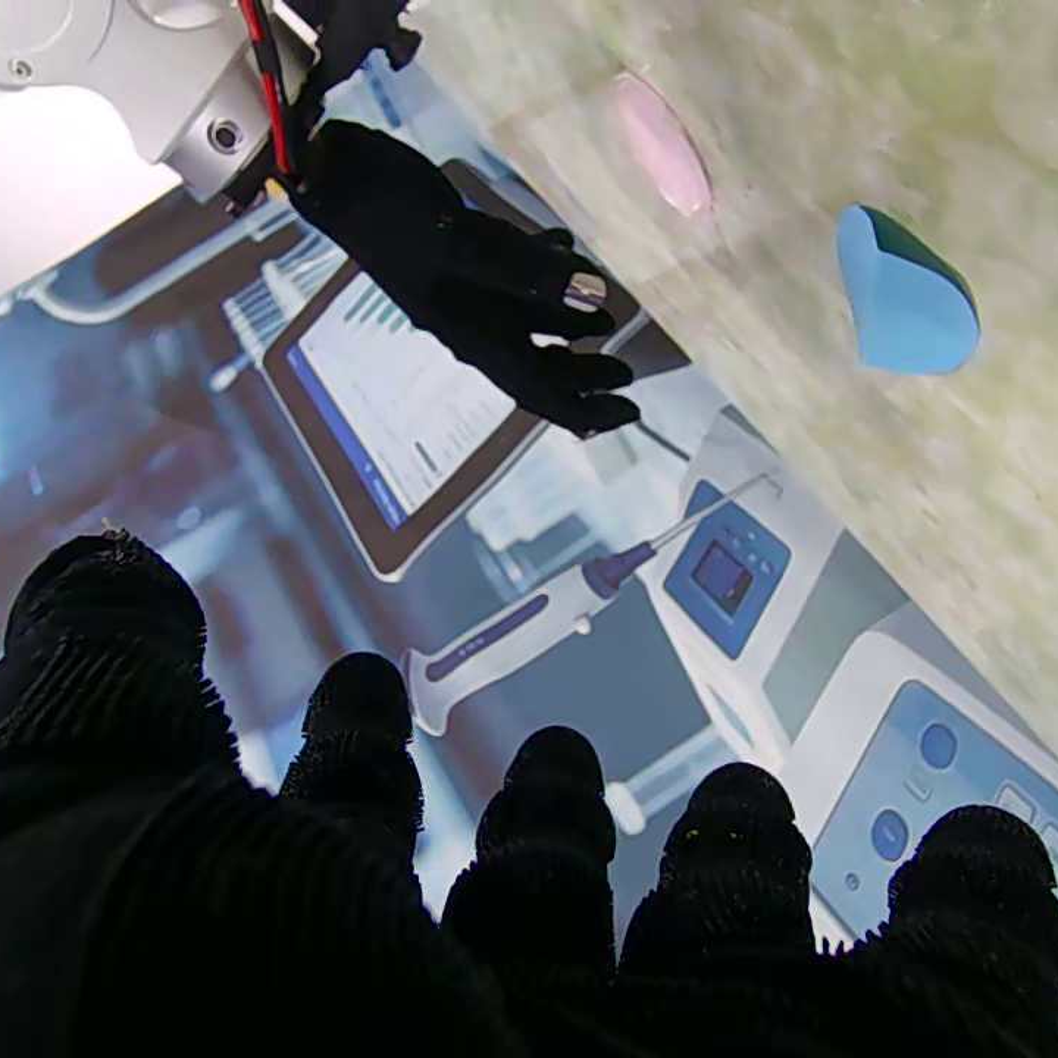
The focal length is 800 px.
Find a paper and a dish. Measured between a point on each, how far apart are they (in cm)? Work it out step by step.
Paper: at (904, 296), depth: about 30.5 cm
Dish: at (663, 143), depth: about 43.0 cm
Difference in the image plane: about 13.7 cm
Depth difference = 43.0 - 30.5 = 12.5 cm
Total distance = sqrt(difference in the image plane^2 + depth difference^2) = sqrt(13.7^2 + 12.5^2) = 18.5 cm
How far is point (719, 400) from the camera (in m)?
0.72
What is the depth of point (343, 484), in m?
0.82
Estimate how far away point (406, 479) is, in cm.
79.5
